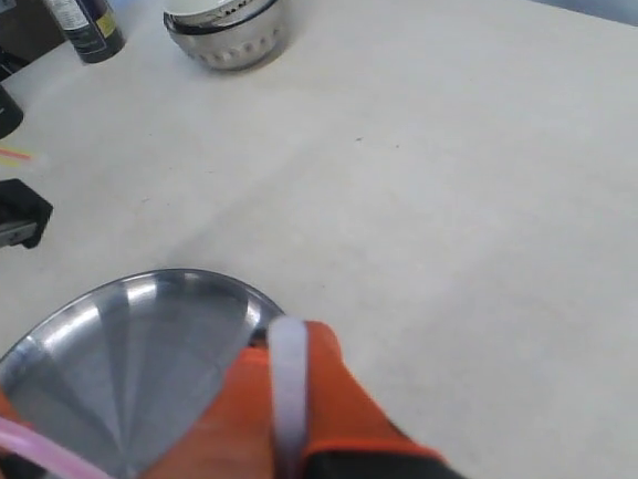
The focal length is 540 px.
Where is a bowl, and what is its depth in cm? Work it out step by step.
Position in the image: (236, 45)
Opposite edges: (182, 49), (287, 14)
Size in the image = √((287 − 182)² + (49 − 14)²) = 111 px
Actual size ≈ 11.2 cm
Depth = focal length × actual size / size in the image = 540 × 11.2 / 111 = 54.5 cm
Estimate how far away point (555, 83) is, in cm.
42.2
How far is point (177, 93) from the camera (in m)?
0.585
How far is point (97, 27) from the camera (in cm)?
66.6
